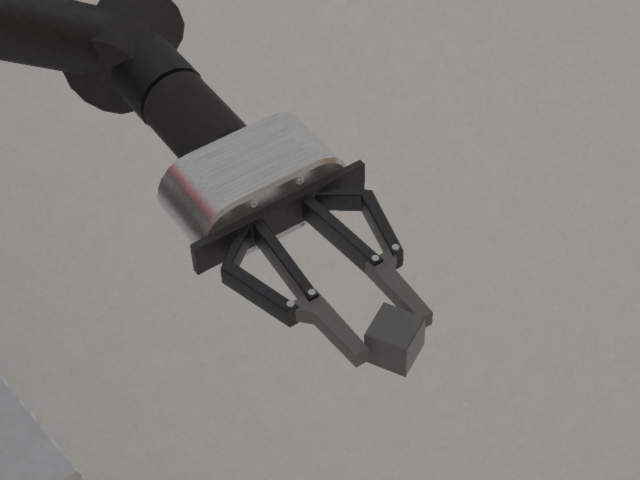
How far does the camera sit from point column 249, row 263?
=> The camera is 1.86 m from point column 249, row 263.
Checking: how far is the block at column 395, row 339 from my camera right now?
=> I'd estimate 0.69 m.
Is point column 381, row 6 located more distant from the camera compared to point column 250, row 198? (yes/no)
=> yes
distance from camera to point column 327, row 233?
=> Roughly 0.76 m from the viewpoint.
